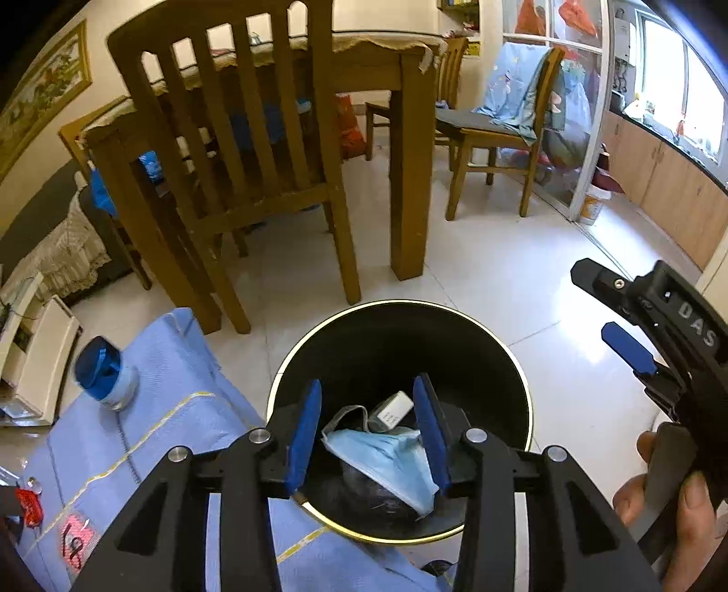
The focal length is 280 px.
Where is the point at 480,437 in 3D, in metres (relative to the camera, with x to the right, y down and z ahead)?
(0.034, 0.036, 0.072)

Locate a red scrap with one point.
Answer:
(28, 505)

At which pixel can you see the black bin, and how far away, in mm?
[477, 337], 283 mm

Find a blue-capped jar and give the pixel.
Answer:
(107,373)

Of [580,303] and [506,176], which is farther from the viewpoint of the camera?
[506,176]

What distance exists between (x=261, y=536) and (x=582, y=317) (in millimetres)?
1116

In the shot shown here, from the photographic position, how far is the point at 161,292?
986 mm

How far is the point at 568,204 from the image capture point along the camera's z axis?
1.197 metres

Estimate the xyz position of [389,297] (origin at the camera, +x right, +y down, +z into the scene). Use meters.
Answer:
(0.077, -0.053, 0.906)

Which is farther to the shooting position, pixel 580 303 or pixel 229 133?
pixel 580 303

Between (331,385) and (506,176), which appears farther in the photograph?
(506,176)

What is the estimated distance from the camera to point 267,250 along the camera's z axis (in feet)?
3.638

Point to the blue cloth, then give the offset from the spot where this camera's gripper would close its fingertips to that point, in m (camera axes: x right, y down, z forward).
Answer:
[173,387], offset (-0.185, 0.036, 0.086)

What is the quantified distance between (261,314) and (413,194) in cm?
60.6

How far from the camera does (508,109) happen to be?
3.087 ft

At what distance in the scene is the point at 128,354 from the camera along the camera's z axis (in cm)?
23.8

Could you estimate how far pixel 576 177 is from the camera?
1.081 meters

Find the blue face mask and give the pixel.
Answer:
(386, 460)

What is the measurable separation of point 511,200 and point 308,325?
127.4 cm

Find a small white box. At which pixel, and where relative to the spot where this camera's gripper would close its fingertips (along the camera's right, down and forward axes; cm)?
(391, 411), offset (3.1, 8.4, 19.4)

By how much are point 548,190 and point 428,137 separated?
126.4 centimetres

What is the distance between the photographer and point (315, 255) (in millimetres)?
1063

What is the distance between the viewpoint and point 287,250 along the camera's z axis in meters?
1.101
